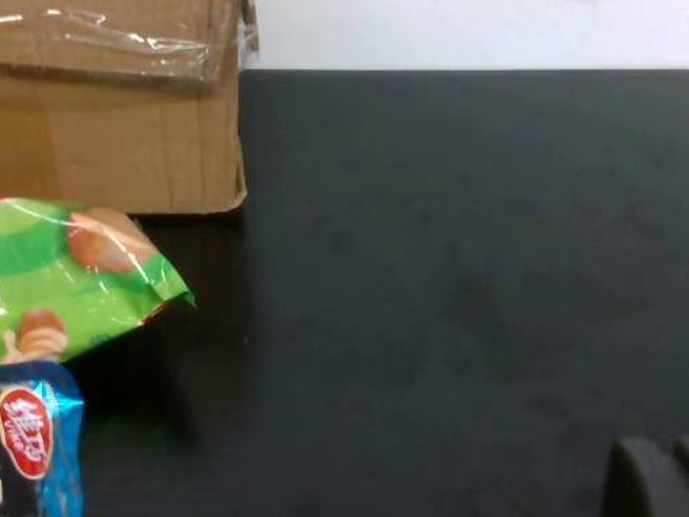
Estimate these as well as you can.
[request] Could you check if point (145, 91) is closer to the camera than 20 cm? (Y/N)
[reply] N.
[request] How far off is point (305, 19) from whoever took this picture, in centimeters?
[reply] 61.3 cm.
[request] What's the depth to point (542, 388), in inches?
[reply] 15.0 in.
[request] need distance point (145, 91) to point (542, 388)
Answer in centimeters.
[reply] 24.2 cm.
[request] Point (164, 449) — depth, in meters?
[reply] 0.336 m.
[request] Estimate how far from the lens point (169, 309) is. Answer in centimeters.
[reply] 39.6 cm.
